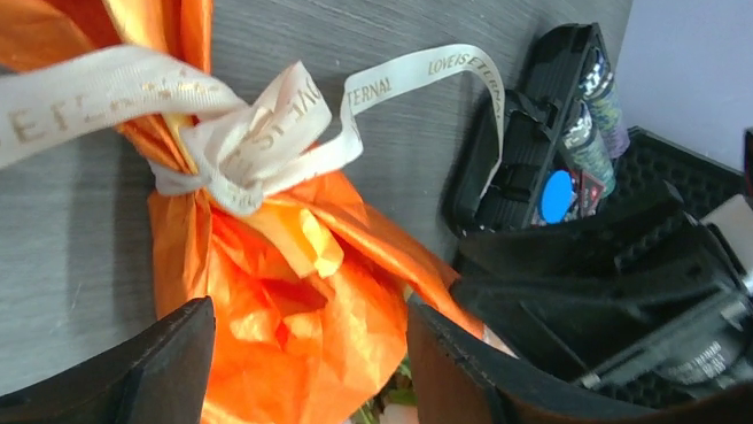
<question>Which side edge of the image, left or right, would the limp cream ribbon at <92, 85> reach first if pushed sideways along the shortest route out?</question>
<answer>left</answer>
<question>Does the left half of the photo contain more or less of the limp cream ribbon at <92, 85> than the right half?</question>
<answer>more</answer>
